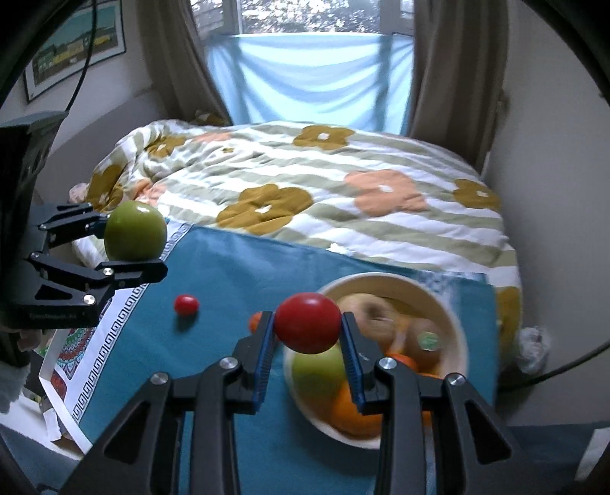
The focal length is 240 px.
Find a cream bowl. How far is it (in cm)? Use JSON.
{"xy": [456, 328], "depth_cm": 22.4}
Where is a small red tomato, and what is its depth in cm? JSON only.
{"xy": [308, 323], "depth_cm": 10.3}
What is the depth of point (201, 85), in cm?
113.4
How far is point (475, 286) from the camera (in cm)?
28.3
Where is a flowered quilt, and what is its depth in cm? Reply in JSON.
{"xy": [305, 183], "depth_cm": 76.1}
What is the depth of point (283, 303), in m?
0.114
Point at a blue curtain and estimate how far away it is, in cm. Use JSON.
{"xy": [313, 80], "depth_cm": 112.0}
